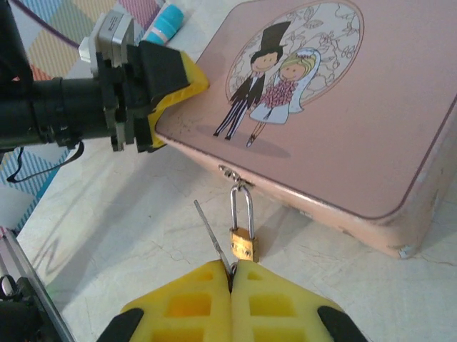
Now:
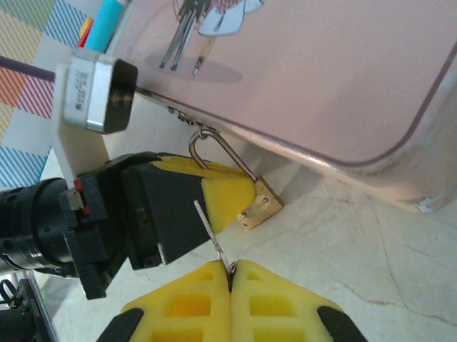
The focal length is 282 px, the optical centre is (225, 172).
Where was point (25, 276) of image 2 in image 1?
[25, 275]
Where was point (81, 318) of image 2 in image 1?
[102, 306]
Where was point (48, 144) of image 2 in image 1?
[61, 152]
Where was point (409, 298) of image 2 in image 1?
[426, 252]
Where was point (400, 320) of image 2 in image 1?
[420, 268]
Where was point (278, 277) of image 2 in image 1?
on the gripper
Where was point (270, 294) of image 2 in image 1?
on the gripper
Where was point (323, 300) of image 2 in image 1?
on the gripper
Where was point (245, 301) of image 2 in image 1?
on the gripper
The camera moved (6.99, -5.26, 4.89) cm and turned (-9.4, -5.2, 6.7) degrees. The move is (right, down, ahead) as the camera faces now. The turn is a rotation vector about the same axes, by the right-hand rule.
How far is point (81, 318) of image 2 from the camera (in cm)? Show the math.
Match in image 1: (102, 306)
Lens distortion: small
With the camera's turn undone = (102, 306) rotated by (9.4, 5.2, -6.7) degrees = (150, 260)
Shift in x = 150 − 81 = 69 px
Pixels from centre = 150 − 225 = -75 px
Depth = (focal length × move right − pixels from centre × move ahead) / shift = (282 × 6.99 − (-75) × 4.89) / 69 = (1971.18 − (-366.75)) / 69 = 2337.93 / 69 = 33.9 cm
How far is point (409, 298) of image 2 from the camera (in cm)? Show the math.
Match in image 1: (426, 252)
Lens distortion: small
With the camera's turn undone = (426, 252) rotated by (9.4, 5.2, -6.7) degrees = (467, 182)
Shift in y = 182 − 298 = -116 px
Pixels from centre = 182 − 172 = 10 px
Depth = (focal length × move down − pixels from centre × move ahead) / shift = (282 × (-5.26) − 10 × 4.89) / (-116) = (-1483.32 − 48.9) / (-116) = -1532.22 / (-116) = 13.2 cm
